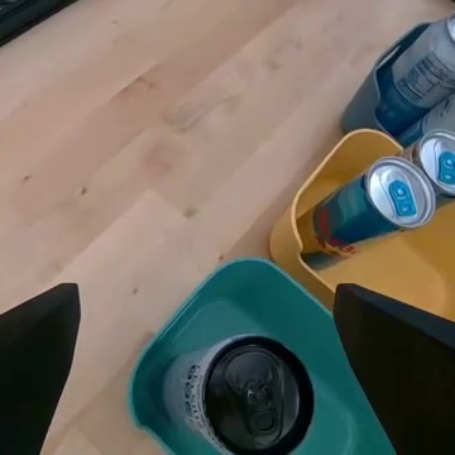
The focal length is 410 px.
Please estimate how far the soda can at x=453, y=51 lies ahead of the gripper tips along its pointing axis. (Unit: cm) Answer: 29 cm
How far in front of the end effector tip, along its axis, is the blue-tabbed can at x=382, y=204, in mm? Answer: 157 mm
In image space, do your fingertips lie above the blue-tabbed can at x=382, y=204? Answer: no
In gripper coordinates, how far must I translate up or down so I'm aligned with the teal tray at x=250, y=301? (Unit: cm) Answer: down: 11 cm
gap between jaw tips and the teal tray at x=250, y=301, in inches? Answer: 9 in
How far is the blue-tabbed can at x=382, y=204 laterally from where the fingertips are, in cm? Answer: right: 12 cm
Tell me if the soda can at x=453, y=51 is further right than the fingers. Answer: yes
